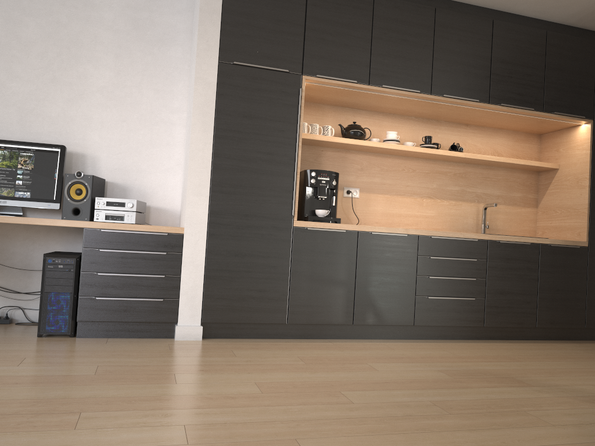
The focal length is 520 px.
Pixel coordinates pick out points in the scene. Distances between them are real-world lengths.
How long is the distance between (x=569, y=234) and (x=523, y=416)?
2.83 metres

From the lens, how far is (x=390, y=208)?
453 centimetres

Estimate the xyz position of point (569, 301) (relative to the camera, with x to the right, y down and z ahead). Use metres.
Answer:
(2.28, 0.66, 4.33)

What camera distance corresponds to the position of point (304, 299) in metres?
3.68

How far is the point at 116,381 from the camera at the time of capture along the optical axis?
239 centimetres

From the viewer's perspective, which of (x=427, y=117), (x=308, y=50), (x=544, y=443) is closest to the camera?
(x=544, y=443)

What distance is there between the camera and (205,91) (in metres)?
3.50

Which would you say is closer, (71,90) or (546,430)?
(546,430)

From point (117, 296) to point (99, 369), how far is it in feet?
2.64

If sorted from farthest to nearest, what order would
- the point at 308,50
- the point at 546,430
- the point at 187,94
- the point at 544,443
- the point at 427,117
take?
the point at 427,117 → the point at 187,94 → the point at 308,50 → the point at 546,430 → the point at 544,443

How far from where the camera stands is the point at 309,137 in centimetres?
406

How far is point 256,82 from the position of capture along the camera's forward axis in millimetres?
3607

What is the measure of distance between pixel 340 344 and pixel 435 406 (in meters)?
1.34

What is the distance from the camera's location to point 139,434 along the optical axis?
1.79 m

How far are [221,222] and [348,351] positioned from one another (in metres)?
1.21

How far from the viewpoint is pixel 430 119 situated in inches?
183

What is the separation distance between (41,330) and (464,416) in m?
2.54

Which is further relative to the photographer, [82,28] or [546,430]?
[82,28]

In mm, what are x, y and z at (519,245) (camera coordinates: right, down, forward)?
(1810, 187, 4196)

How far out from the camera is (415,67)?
3.96 meters

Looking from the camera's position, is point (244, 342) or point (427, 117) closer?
point (244, 342)

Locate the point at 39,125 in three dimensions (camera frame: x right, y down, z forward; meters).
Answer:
(-1.88, -0.71, 3.76)

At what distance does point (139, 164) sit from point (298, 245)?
1391mm
